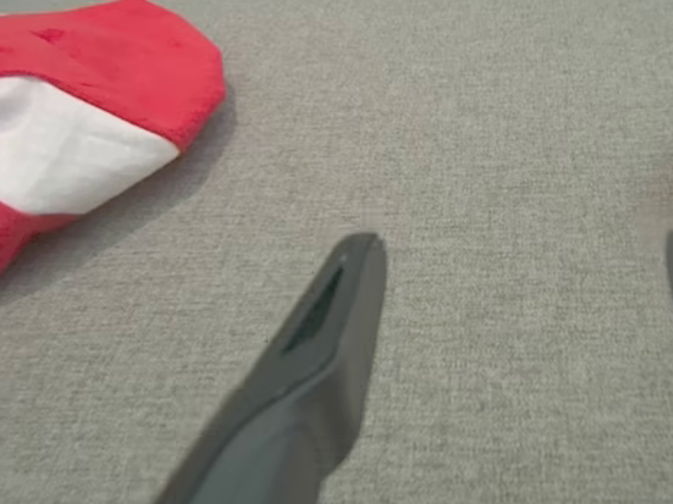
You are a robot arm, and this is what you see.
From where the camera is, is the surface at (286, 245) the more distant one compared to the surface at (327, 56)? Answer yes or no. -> no
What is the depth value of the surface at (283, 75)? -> 30.3 cm
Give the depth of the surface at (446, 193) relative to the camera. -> 22.6 cm
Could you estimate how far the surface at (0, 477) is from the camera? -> 19.6 cm
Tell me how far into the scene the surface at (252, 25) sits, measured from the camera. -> 34.9 cm
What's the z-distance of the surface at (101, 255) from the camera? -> 24.2 cm
